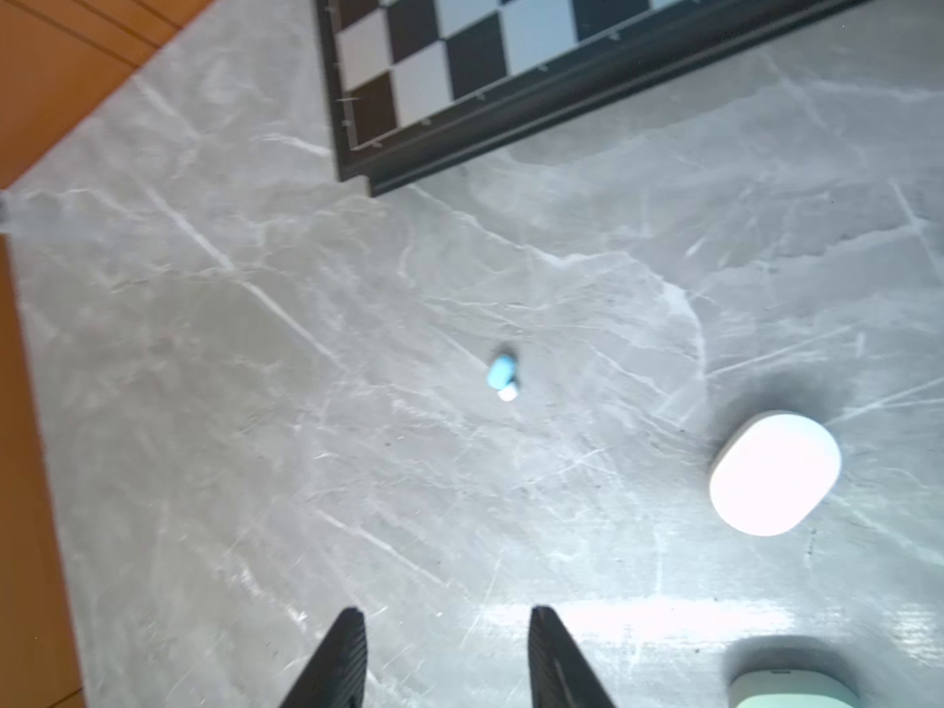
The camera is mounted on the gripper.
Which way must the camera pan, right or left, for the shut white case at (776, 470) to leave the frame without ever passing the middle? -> left
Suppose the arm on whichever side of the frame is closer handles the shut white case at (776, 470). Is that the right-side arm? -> yes
